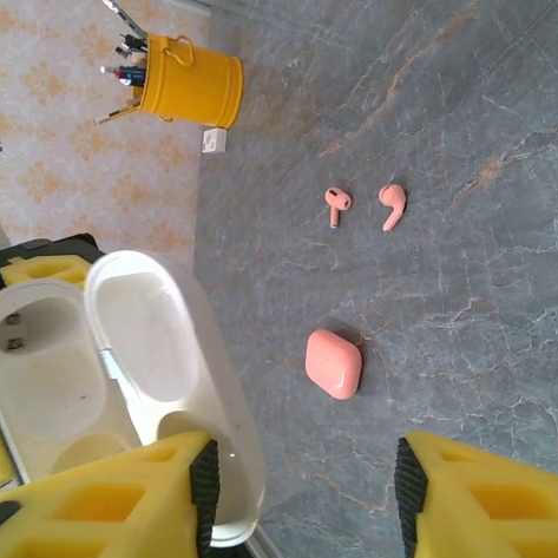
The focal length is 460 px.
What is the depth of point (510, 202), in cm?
24.5
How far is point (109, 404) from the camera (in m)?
0.094
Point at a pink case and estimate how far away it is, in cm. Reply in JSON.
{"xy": [333, 359], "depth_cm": 35.0}
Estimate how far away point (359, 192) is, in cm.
36.1
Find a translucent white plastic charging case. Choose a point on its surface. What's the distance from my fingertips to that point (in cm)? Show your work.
Where the fingertips would meet: pixel (307, 452), depth ≈ 9.3 cm
Translucent white plastic charging case: pixel (69, 412), depth ≈ 9.0 cm
Forward = object depth - fingertip depth = 9.0 - 9.3 = -0.3 cm
Right of the fingertips ≈ -4.7 cm
Down from the fingertips ≈ -0.9 cm
Straight-line distance = √(forward² + right² + down²) = √((-0.3)² + (-4.7)² + (-0.9)²) = 4.8 cm
